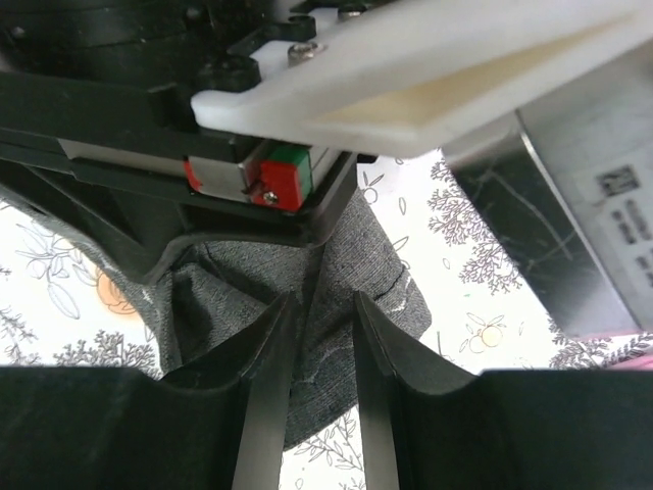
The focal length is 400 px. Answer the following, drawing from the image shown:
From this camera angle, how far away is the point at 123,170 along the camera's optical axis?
71mm

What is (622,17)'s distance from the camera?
3.5cm

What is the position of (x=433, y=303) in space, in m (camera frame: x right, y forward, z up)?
(0.048, 0.183, -0.025)

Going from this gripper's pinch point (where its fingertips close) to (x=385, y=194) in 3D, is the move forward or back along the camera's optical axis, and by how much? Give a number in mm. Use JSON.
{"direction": "forward", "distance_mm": 27}

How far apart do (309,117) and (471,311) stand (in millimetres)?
159

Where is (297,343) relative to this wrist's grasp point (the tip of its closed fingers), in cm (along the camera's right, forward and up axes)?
(-1.0, 0.9, -1.8)

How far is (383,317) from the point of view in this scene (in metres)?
0.114

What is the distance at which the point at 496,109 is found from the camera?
0.038m

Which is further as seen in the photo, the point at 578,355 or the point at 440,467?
the point at 578,355

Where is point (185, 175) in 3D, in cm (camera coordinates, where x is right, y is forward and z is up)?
(-2.4, 6.7, 1.2)

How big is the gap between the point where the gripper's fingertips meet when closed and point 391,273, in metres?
0.030

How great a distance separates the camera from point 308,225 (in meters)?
0.067

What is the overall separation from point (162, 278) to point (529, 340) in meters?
0.164

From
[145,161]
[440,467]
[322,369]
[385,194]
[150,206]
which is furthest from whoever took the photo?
[385,194]

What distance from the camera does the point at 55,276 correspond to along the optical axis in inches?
7.21

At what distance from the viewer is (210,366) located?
7.9 cm

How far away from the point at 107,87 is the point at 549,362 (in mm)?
203

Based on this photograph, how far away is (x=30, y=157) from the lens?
0.081m

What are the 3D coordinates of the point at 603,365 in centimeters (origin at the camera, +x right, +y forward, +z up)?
(13.0, 18.6, -5.5)

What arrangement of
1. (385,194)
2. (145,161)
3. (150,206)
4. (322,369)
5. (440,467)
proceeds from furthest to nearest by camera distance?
(385,194) → (322,369) → (150,206) → (145,161) → (440,467)

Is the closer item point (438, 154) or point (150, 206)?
point (150, 206)

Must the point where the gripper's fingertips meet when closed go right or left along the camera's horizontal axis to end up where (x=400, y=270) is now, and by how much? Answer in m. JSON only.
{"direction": "right", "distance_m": 0.031}

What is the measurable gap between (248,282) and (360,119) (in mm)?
138

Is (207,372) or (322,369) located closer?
(207,372)

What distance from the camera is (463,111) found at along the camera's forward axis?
0.127 ft

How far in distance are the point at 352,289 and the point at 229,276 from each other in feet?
0.180

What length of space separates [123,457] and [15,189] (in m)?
0.109
